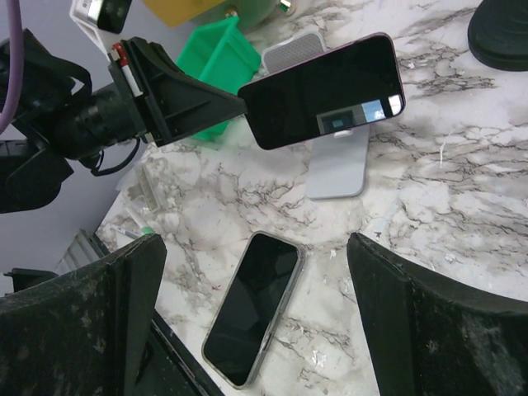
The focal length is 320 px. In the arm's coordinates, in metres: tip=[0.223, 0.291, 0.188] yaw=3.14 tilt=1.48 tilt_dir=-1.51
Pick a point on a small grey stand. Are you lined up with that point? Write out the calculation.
Small grey stand: pixel (338, 164)
Going straight down, the gripper lands at: (380, 317)
Gap right in the picture ≈ -0.007 m
Gap up in the picture ≈ 0.156 m
Picture right, in the arm's axes = (cos(yaw), sin(yaw)) = (cos(3.14), sin(3.14)) = (-1.000, 0.002)
Picture up, in the arm's axes = (-sin(yaw), cos(yaw)) = (-0.002, -1.000)
Move = gap right × picture right + gap up × picture up = -0.007 × (-1.000, 0.002) + 0.156 × (-0.002, -1.000) = (0.007, -0.156) m
New position = tip + move = (0.223, 0.291) + (0.007, -0.156) = (0.230, 0.135) m
Distance to move = √(0.007² + (-0.156)²) = 0.156 m
Lined up (within 0.02 m)? 0.156 ≥ 0.02, so no
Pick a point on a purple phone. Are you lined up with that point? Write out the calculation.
Purple phone: pixel (347, 88)
Going straight down, the gripper lands at: (380, 317)
Gap right in the picture ≈ 0.039 m (as if seen from straight overhead; perspective puts the point's pixel left of the landing spot)
Gap up in the picture ≈ 0.166 m
Picture right, in the arm's axes = (cos(yaw), sin(yaw)) = (cos(3.14), sin(3.14)) = (-1.000, 0.002)
Picture up, in the arm's axes = (-sin(yaw), cos(yaw)) = (-0.002, -1.000)
Move = gap right × picture right + gap up × picture up = 0.039 × (-1.000, 0.002) + 0.166 × (-0.002, -1.000) = (-0.039, -0.166) m
New position = tip + move = (0.223, 0.291) + (-0.039, -0.166) = (0.184, 0.125) m
Distance to move = √((-0.039)² + (-0.166)²) = 0.171 m
Lined up (within 0.02 m)? 0.171 ≥ 0.02, so no
